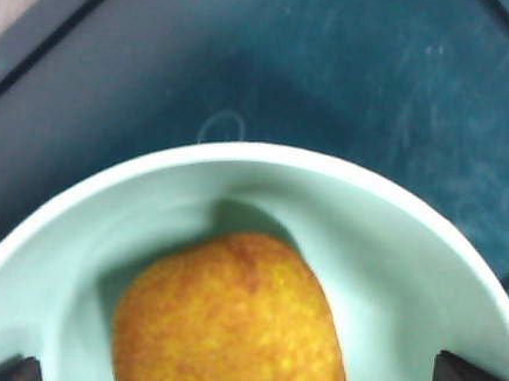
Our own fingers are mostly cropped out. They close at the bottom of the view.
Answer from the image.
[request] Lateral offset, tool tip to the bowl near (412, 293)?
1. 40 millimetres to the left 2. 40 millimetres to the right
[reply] 2
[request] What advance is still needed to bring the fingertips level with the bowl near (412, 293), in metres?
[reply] 0.010 metres
